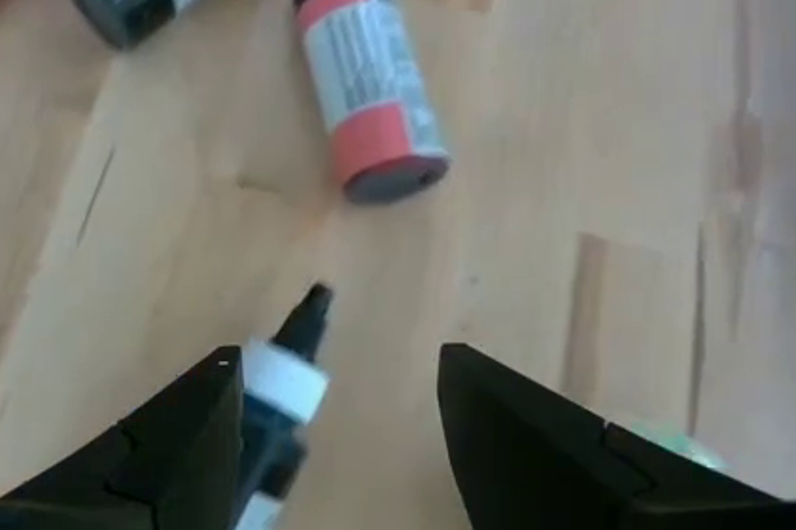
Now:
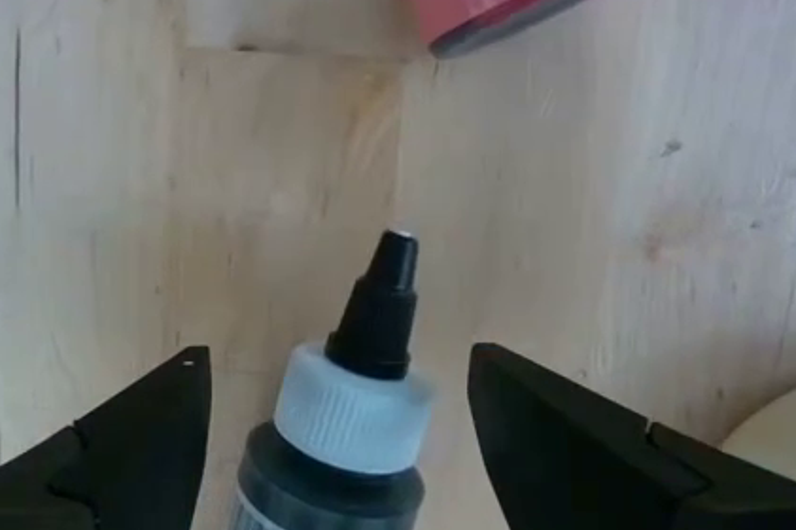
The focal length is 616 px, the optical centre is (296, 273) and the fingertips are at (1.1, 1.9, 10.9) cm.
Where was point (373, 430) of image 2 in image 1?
[295, 382]
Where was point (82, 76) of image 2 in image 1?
[142, 180]
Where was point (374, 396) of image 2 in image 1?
[299, 367]
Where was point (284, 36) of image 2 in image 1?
[268, 181]
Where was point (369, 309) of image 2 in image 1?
[300, 321]
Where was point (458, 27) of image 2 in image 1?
[352, 178]
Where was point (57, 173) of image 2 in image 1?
[110, 229]
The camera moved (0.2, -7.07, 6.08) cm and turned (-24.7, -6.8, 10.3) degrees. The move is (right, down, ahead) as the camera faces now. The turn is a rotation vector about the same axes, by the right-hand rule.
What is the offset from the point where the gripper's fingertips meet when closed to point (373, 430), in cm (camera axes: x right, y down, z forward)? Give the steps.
In image 1: (295, 382)
Lens distortion: small
Corrected for the turn = (295, 382) rotated by (24.7, 6.8, -10.3) degrees = (365, 104)
Disparity in y = 104 - 430 = -326 px
Pixels from centre = 104 - 273 = -169 px
Depth = (focal length * move down - pixels from centre * move ahead) / disparity = (616 * (-7.07) - (-169) * 6.08) / (-326) = (-4355.12 - (-1027.52)) / (-326) = -3327.6 / (-326) = 10.2 cm
Right of the camera = (x - centre x) * depth / focal length = (373 - 296) * 10.2 / 616 = 1.3 cm
Down from the camera = (y - centre y) * depth / focal length = (430 - 273) * 10.2 / 616 = 2.6 cm
Offset = (right, down, depth) - fingertips = (1.3, 2.6, 10.2) - (1.1, 1.9, 10.9) = (0.2, 0.7, -0.7) cm
Between the fingers? yes
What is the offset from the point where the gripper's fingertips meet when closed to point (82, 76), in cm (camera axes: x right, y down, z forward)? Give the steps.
In image 1: (142, 180)
Lens distortion: small
Corrected for the turn = (142, 180) rotated by (24.7, 6.8, -10.3) degrees = (157, -93)
Disparity in y = -93 - 76 = -169 px
Pixels from centre = -93 - 273 = -366 px
Depth = (focal length * move down - pixels from centre * move ahead) / disparity = (616 * (-7.07) - (-366) * 6.08) / (-169) = (-4355.12 - (-2225.28)) / (-169) = -2129.84 / (-169) = 12.6 cm
Right of the camera = (x - centre x) * depth / focal length = (82 - 296) * 12.6 / 616 = -4.4 cm
Down from the camera = (y - centre y) * depth / focal length = (76 - 273) * 12.6 / 616 = -4.0 cm
Offset = (right, down, depth) - fingertips = (-4.4, -4.0, 12.6) - (1.1, 1.9, 10.9) = (-5.5, -5.9, 1.7) cm
Between the fingers? no
